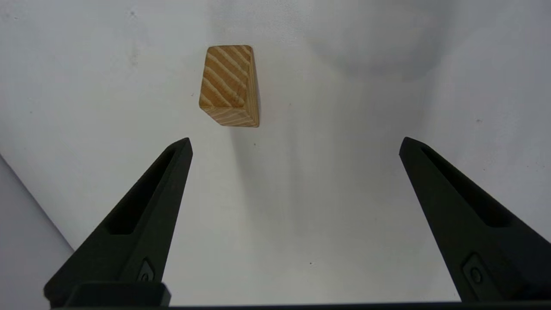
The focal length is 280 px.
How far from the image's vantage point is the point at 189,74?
0.519 ft

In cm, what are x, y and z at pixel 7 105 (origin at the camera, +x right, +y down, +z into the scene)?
(-19.4, -3.8, 19.6)

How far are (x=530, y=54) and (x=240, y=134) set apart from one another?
0.149 meters

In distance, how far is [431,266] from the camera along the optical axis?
0.689 feet

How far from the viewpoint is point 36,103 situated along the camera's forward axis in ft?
0.625

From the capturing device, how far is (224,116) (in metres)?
0.154

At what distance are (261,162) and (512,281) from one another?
14.0 centimetres

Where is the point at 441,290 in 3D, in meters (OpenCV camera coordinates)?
(0.132, 0.107, 0.224)

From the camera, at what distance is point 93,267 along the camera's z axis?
6.5 centimetres

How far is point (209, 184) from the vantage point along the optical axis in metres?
0.204

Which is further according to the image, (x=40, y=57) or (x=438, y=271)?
(x=438, y=271)

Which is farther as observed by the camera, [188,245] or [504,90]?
[188,245]

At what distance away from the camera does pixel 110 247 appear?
0.069 m

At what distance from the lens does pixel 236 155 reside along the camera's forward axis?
7.25 inches

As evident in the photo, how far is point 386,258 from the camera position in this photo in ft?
0.701

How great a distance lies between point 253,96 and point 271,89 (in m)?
0.012

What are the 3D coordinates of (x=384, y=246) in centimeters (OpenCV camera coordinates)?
(7.8, 6.6, 20.7)

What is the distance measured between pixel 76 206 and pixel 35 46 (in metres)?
0.143

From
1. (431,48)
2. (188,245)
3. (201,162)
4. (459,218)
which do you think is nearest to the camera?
(459,218)

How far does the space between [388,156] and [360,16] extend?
0.259 ft

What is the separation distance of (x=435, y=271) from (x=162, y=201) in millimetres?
214

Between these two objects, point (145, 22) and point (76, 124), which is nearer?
point (145, 22)

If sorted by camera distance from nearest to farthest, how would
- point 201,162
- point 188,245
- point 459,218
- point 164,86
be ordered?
point 459,218
point 164,86
point 201,162
point 188,245
